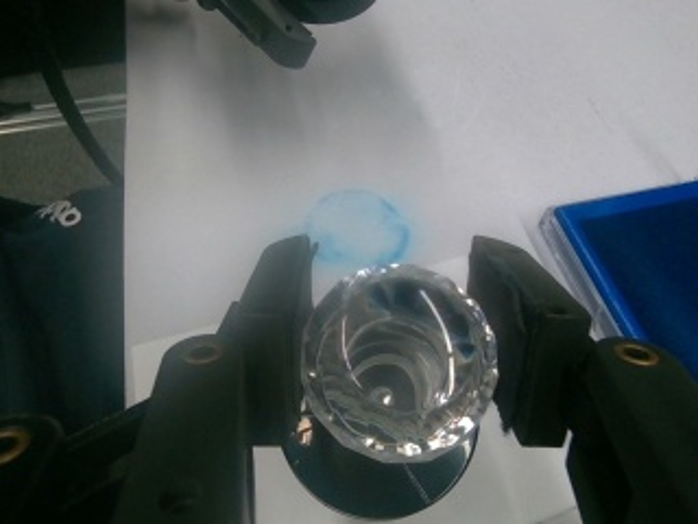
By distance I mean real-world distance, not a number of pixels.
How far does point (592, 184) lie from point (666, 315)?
3.20 inches

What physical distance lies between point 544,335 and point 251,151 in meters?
0.20

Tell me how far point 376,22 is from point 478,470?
271mm

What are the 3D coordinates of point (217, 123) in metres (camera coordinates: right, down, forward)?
(-0.072, -0.075, 0.258)

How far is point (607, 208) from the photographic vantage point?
21.7 cm

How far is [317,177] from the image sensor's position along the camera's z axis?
24.0cm

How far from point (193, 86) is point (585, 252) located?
0.23 metres

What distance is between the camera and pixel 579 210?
0.705ft

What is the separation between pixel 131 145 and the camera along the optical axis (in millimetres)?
248

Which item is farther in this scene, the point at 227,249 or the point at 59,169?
the point at 59,169

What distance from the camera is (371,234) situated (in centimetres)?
22.4

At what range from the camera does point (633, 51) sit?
0.992 ft

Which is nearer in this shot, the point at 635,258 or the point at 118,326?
the point at 635,258

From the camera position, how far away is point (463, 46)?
0.977 feet

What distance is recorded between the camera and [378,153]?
0.25 metres

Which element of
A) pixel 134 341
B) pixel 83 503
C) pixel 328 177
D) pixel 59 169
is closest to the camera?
pixel 83 503

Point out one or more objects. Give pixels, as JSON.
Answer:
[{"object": "clear faceted stamp handle", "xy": [398, 361]}]

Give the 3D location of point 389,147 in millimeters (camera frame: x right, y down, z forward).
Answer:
(21, -61, 252)
